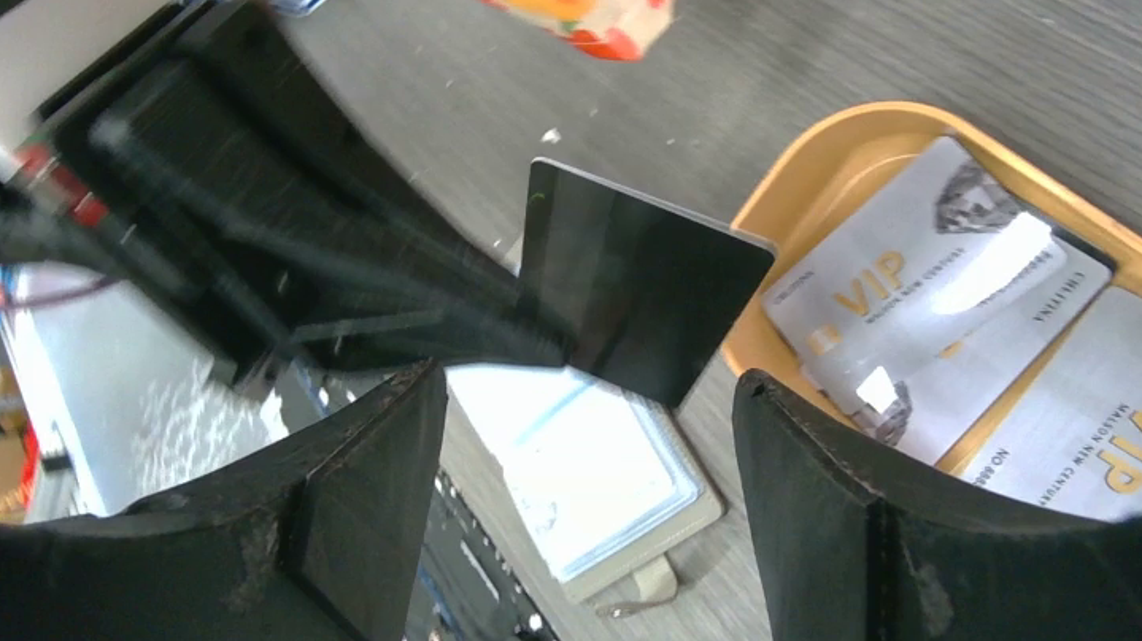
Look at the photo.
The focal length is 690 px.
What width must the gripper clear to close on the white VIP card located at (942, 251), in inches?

2.1 inches

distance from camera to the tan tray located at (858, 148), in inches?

9.2 inches

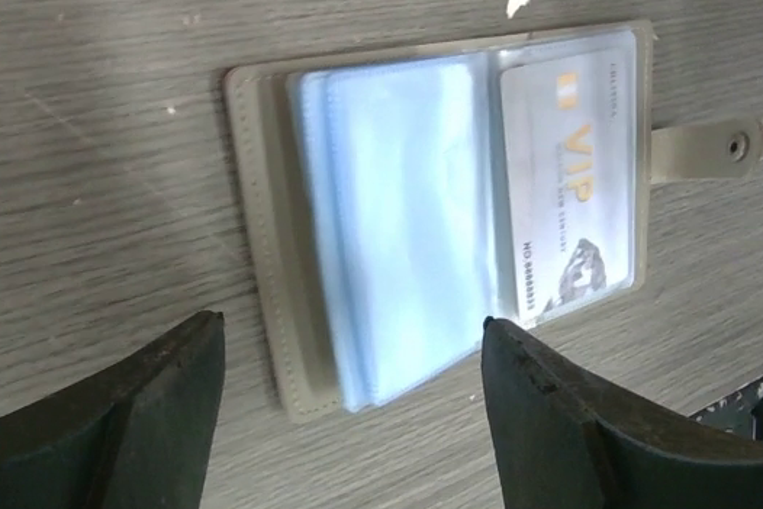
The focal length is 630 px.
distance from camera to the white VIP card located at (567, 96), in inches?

8.1 inches

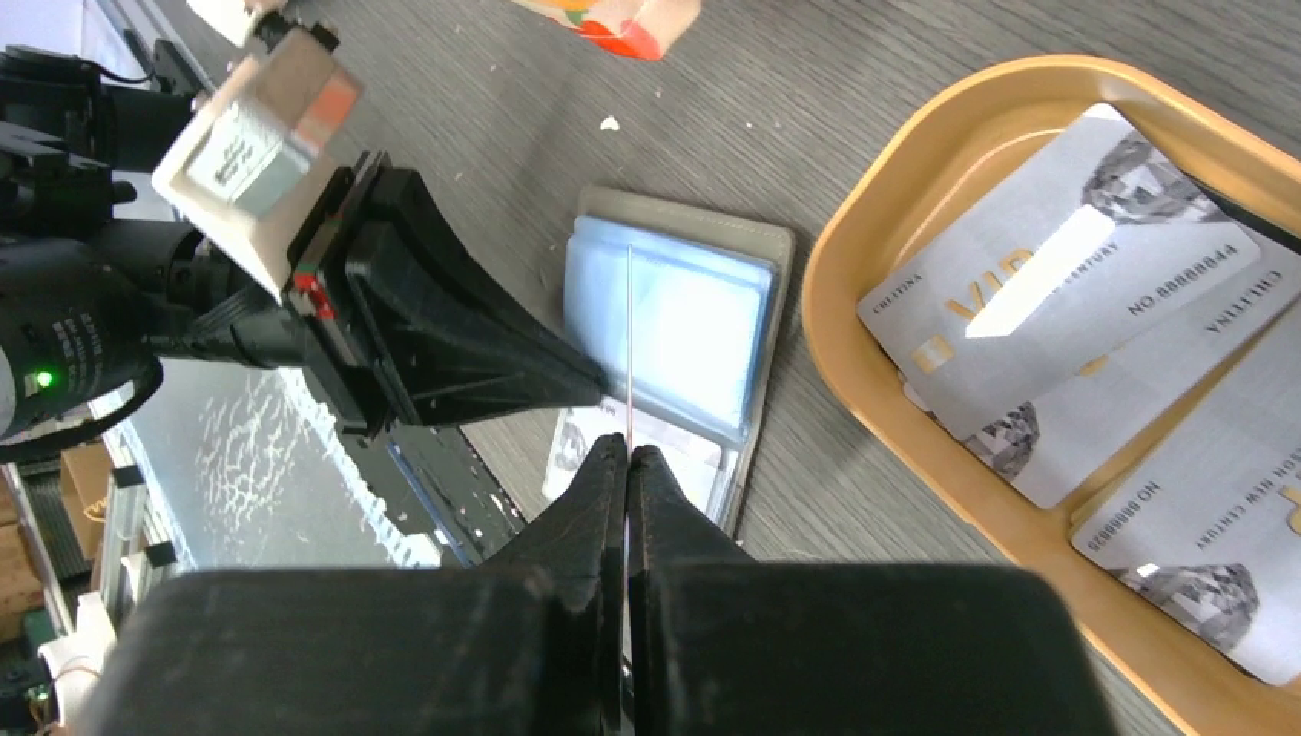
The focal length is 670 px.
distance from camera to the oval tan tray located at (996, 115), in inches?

7.2 inches

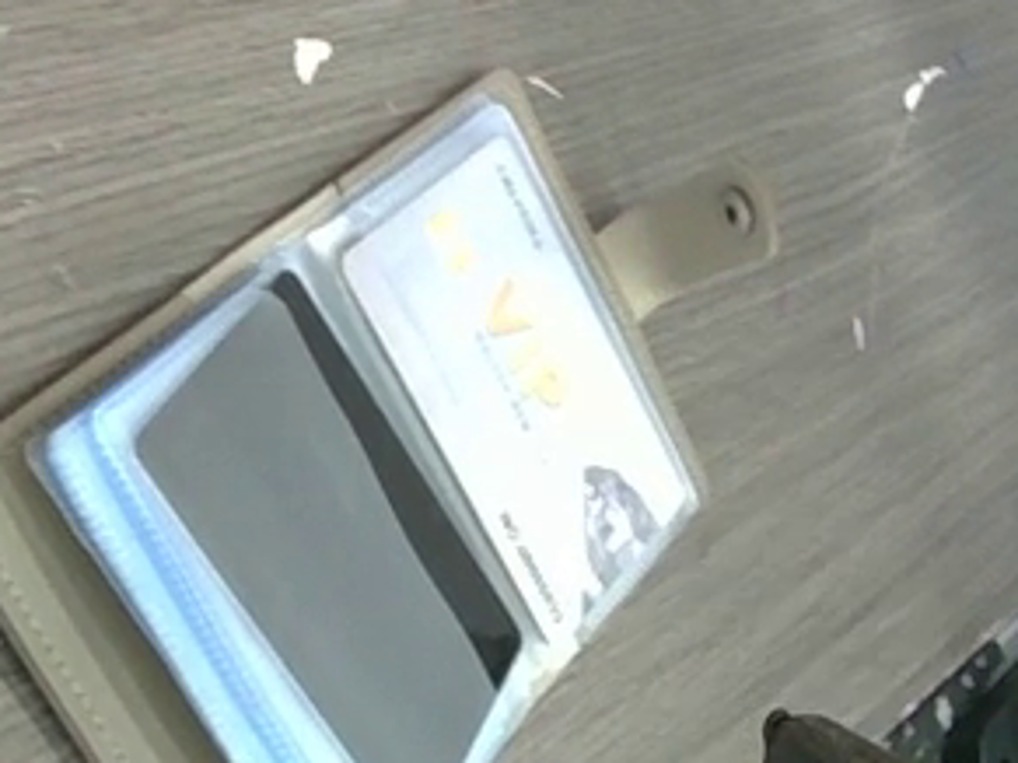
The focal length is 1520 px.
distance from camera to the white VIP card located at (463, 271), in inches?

11.0 inches

